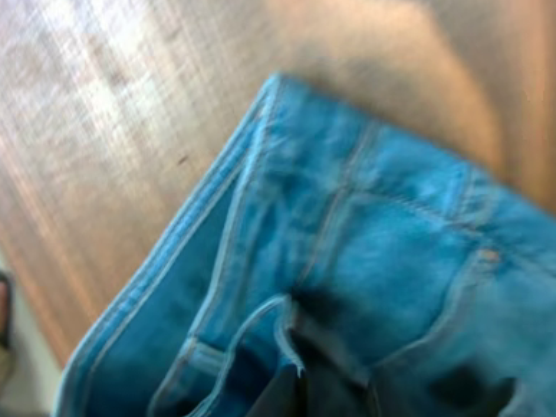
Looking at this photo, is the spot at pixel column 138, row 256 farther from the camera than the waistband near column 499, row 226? Yes
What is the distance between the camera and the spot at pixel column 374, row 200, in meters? 0.185 m
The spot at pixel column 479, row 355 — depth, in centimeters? 18.9 cm
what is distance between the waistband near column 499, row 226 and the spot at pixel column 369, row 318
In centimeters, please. 6.5 cm
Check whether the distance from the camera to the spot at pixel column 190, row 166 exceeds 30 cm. No
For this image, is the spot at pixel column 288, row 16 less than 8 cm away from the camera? No
